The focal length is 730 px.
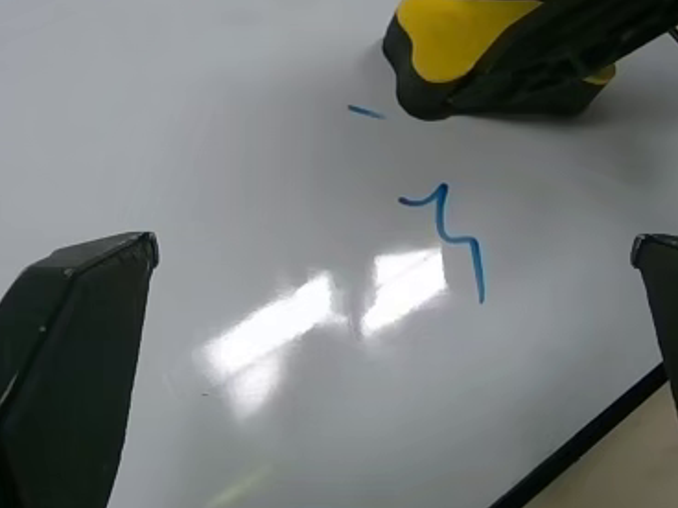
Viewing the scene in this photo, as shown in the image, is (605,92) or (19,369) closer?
(19,369)

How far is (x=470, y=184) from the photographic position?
201mm

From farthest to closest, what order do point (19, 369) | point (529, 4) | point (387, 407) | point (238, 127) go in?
point (529, 4)
point (238, 127)
point (387, 407)
point (19, 369)

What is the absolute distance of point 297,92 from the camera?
200 millimetres

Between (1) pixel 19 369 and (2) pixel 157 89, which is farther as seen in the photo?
(2) pixel 157 89

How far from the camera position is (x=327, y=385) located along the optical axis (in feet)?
0.545

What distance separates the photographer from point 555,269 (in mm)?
196

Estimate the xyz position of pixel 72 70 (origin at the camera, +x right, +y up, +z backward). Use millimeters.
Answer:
(-68, 47, -183)

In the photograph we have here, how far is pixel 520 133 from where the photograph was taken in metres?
0.215

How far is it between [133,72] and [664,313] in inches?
5.65

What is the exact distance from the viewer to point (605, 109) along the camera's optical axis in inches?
8.95

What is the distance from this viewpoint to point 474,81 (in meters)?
0.204

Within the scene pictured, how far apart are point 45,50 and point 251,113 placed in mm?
55

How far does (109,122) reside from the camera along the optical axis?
180 millimetres

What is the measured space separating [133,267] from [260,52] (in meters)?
0.123

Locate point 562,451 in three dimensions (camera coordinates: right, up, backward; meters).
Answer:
(0.052, -0.046, -0.173)

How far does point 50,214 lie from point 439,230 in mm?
96

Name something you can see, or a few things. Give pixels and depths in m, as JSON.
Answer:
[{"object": "blue squiggle", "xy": [478, 265], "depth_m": 0.190}, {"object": "short blue dash", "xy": [365, 111], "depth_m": 0.204}]
